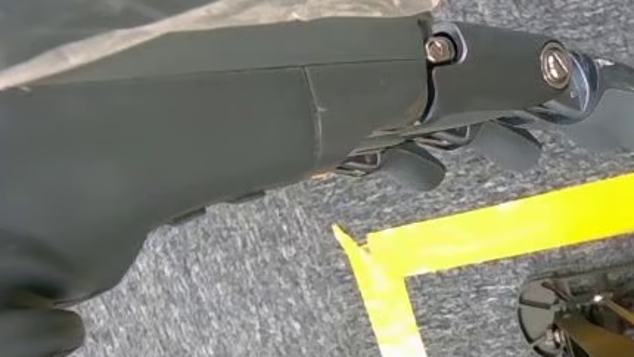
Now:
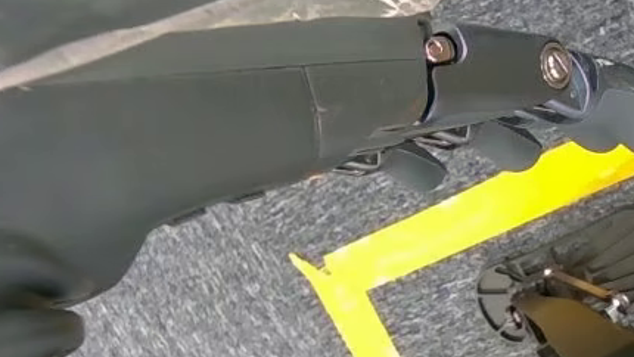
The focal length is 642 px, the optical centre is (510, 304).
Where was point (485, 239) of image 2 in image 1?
[537, 250]
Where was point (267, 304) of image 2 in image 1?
[299, 270]
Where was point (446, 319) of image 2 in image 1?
[479, 320]
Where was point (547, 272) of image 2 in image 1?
[598, 298]
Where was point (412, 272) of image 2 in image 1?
[454, 267]
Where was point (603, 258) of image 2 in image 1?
out of view
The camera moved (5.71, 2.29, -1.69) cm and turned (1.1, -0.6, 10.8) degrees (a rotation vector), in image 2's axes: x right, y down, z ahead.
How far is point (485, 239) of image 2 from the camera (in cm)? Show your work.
Match in image 1: (537, 250)
Lens distortion: small
Corrected for the turn = (537, 250) rotated by (-1.1, 0.6, -10.8) degrees = (534, 258)
Disparity in x = 534 − 485 = 49 px
Pixels from centre = 534 − 510 = 24 px
Depth = (focal length × move right − pixels from centre × move ahead) ÷ disparity = (642 × 5.71 − 24 × (-1.69)) ÷ 49 = (3665.82 − (-40.56)) ÷ 49 = 3706.38 ÷ 49 = 75.6 cm
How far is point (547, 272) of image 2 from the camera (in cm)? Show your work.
Match in image 1: (598, 298)
Lens distortion: small
Corrected for the turn = (598, 298) rotated by (-1.1, 0.6, -10.8) degrees = (603, 293)
Disparity in x = 603 − 547 = 56 px
Pixels from centre = 603 − 510 = 93 px
Depth = (focal length × move right − pixels from centre × move ahead) ÷ disparity = (642 × 5.71 − 93 × (-1.69)) ÷ 56 = (3665.82 − (-157.17)) ÷ 56 = 3822.99 ÷ 56 = 68.3 cm
